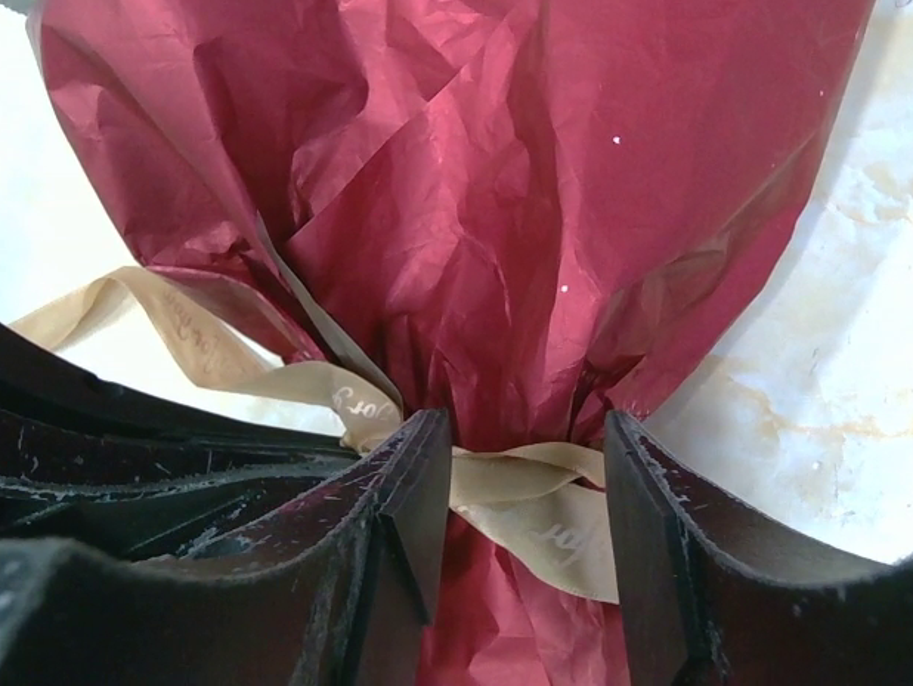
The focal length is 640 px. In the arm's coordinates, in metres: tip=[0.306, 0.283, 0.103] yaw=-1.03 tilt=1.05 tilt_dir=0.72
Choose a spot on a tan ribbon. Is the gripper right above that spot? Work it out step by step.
Tan ribbon: at (519, 500)
Spot straight below the gripper: (527, 423)
Gap right in the image ≈ -0.005 m
Gap up in the image ≈ -0.019 m
Image right, in the arm's axes = (cos(yaw), sin(yaw)) = (cos(-1.03), sin(-1.03)) = (0.515, -0.857)
Image up, in the arm's axes = (-sin(yaw), cos(yaw)) = (0.857, 0.515)
Move = gap right × image right + gap up × image up = -0.005 × (0.515, -0.857) + (-0.019) × (0.857, 0.515) = (-0.019, -0.006) m
Goal = tip + move = (0.306, 0.283) + (-0.019, -0.006) = (0.287, 0.277) m
Length of the move = √((-0.019)² + (-0.006)²) = 0.01992 m
Lined up (within 0.02 m)? 0.01992 < 0.02, so yes
